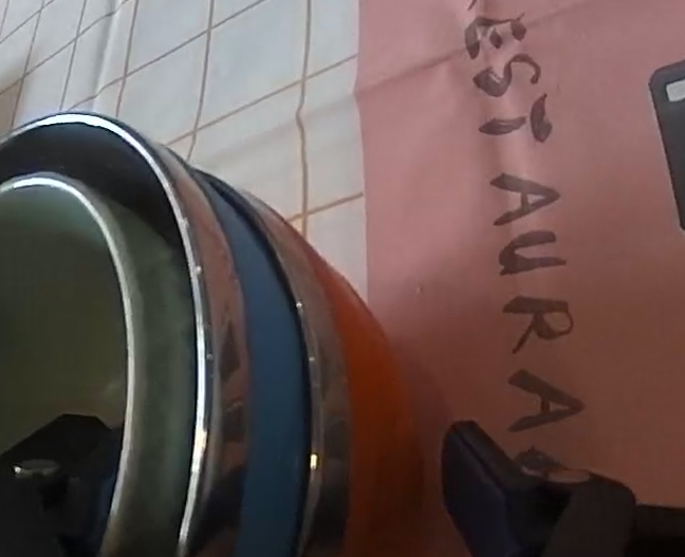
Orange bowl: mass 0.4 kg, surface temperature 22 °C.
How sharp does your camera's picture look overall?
Somewhat soft and grainy
In terms of distance to the camera, which is greater: pixel 272,387 or the green bowl near 2,320?
the green bowl near 2,320
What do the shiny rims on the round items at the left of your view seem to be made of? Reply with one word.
Metal
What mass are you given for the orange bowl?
0.4 kg
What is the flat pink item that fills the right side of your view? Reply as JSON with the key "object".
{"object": "sheet of paper with handwritten letters"}
How far away from the viewer does pixel 650,305 sit?
~154 millimeters
Which one's further back, pixel 678,329 or pixel 457,349?
pixel 457,349
